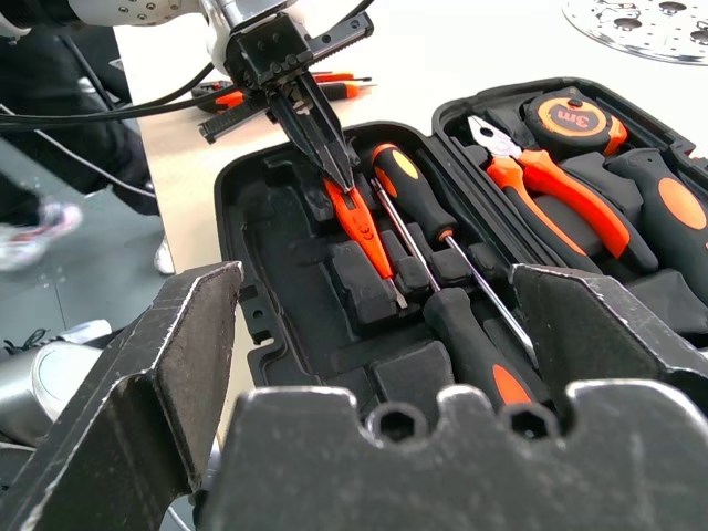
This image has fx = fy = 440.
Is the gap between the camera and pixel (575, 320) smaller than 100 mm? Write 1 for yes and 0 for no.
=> 1
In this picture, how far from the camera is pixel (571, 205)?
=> roughly 257 mm
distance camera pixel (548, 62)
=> roughly 401 mm
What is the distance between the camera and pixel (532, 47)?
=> roughly 421 mm
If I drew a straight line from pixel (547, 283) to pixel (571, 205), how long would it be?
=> roughly 197 mm
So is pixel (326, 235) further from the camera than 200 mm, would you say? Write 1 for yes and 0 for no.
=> 1
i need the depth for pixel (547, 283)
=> roughly 87 mm
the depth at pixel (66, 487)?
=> roughly 48 mm
